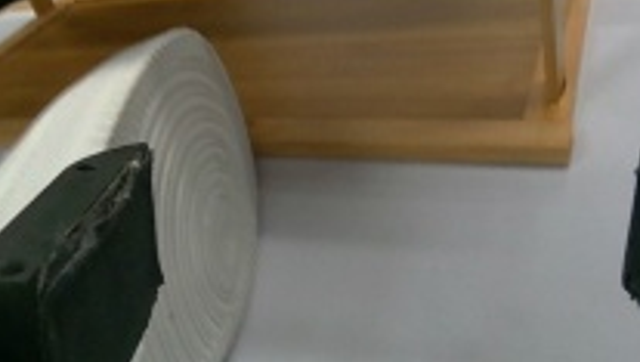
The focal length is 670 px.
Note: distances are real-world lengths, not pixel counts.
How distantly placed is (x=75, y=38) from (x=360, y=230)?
0.355 meters

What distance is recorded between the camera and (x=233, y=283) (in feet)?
0.846

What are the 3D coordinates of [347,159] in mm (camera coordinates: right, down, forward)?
(14, -11, 326)

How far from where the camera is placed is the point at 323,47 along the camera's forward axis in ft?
1.359

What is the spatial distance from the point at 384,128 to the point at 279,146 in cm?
5.5

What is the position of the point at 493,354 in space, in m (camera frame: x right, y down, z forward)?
(0.058, 0.057, 0.225)

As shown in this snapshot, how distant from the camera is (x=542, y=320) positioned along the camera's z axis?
0.755ft

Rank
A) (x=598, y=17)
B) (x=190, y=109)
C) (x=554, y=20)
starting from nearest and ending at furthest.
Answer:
(x=190, y=109)
(x=554, y=20)
(x=598, y=17)

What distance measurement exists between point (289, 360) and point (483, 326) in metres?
0.070

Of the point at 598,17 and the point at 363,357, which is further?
the point at 598,17

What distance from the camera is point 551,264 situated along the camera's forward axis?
24.6cm

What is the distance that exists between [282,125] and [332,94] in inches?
1.56

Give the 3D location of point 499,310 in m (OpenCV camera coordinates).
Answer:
(0.063, 0.045, 0.238)

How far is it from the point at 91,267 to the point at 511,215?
0.725 ft

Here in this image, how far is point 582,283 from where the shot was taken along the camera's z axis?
236 mm

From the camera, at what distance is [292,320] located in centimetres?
25.9

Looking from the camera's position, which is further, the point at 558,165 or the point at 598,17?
the point at 598,17

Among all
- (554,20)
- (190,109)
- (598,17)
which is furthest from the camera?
(598,17)

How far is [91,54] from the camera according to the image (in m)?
0.501

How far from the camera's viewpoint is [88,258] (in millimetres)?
74

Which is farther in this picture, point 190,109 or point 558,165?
point 558,165

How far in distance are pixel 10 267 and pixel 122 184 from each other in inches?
0.85

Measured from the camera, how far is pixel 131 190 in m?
0.087
